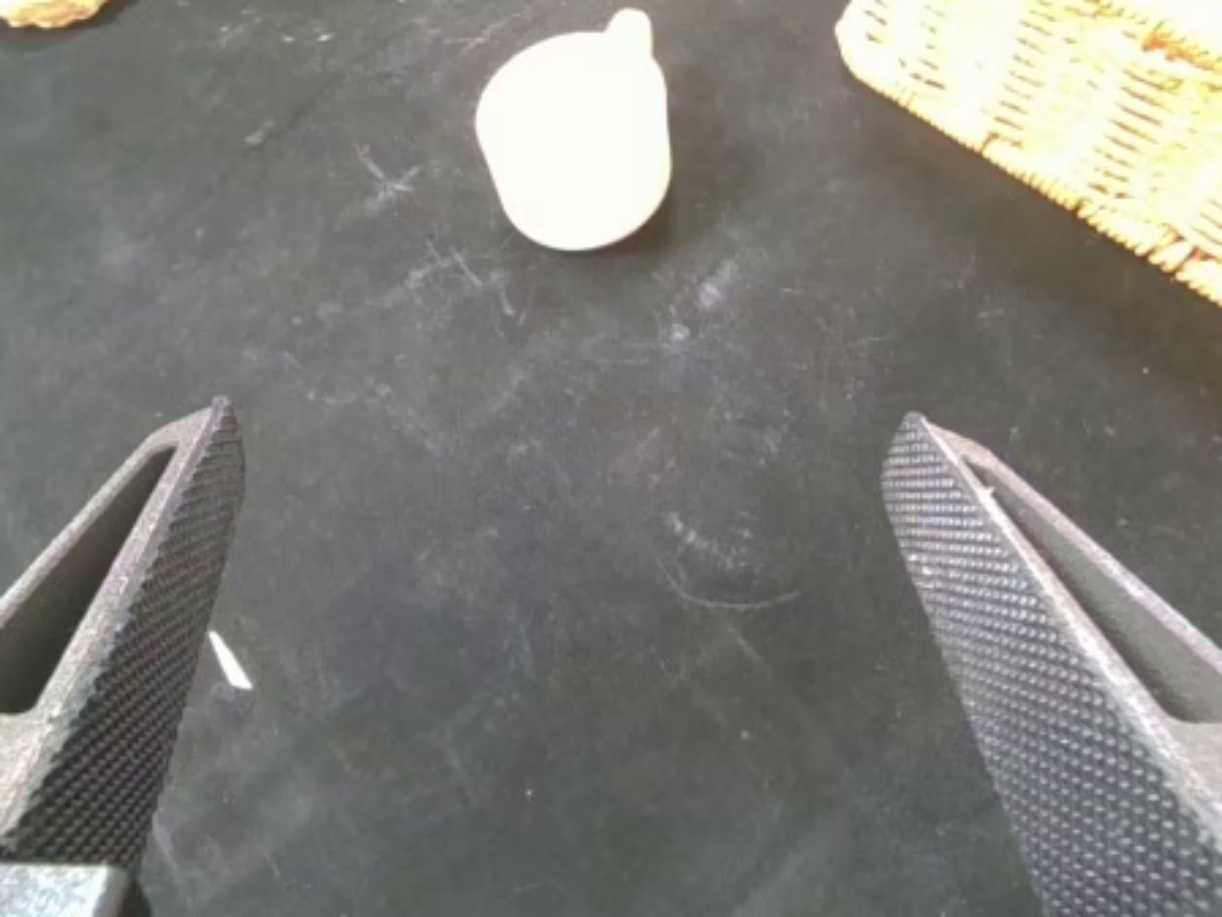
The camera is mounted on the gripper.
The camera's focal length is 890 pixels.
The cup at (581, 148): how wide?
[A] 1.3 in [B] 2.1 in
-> [B] 2.1 in
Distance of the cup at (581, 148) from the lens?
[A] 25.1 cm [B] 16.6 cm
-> [A] 25.1 cm
